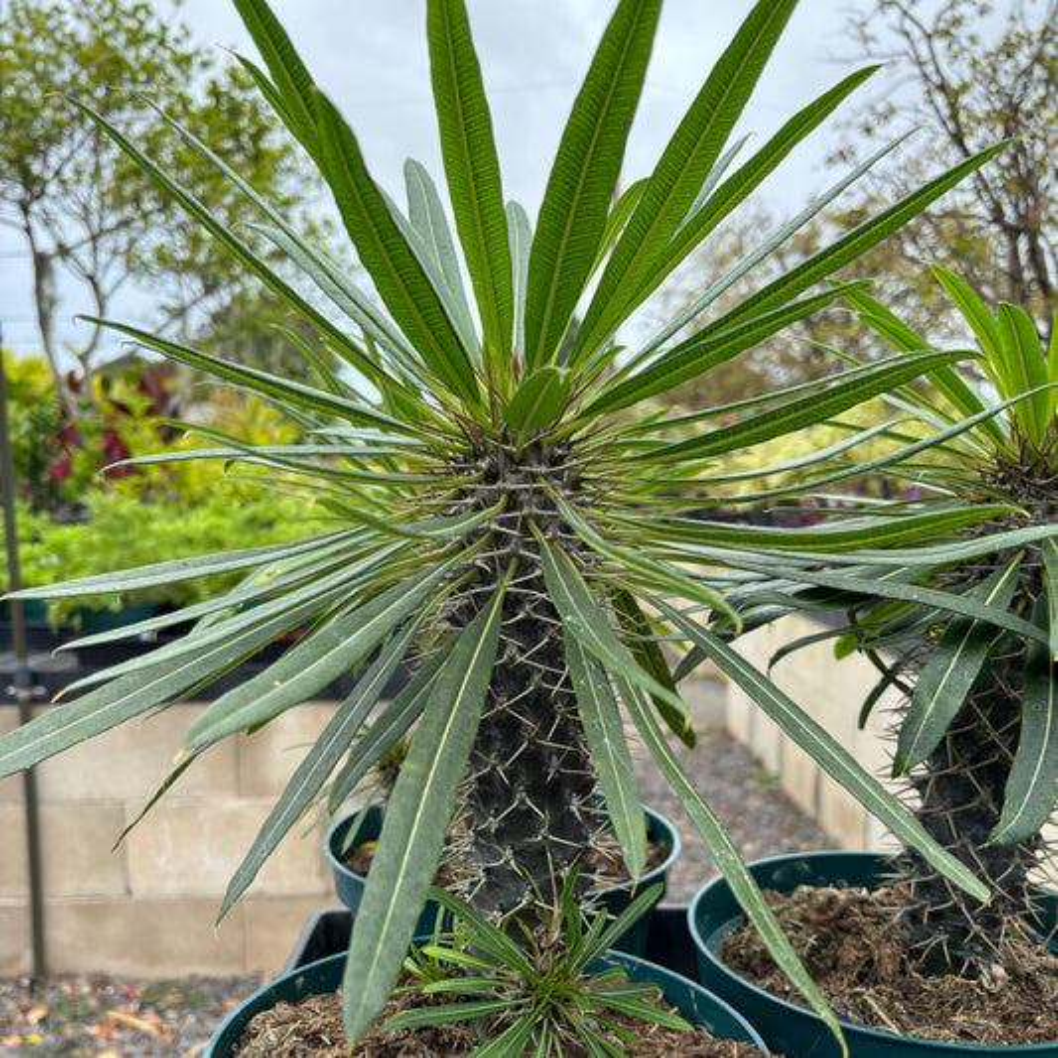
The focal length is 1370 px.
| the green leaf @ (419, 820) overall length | 0.216 m |
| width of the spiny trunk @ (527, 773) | 0.071 m |
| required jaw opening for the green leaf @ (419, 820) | 0.029 m |
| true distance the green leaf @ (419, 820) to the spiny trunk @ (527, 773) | 0.157 m |
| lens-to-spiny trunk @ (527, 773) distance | 0.785 m |
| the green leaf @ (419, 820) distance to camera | 0.636 m |
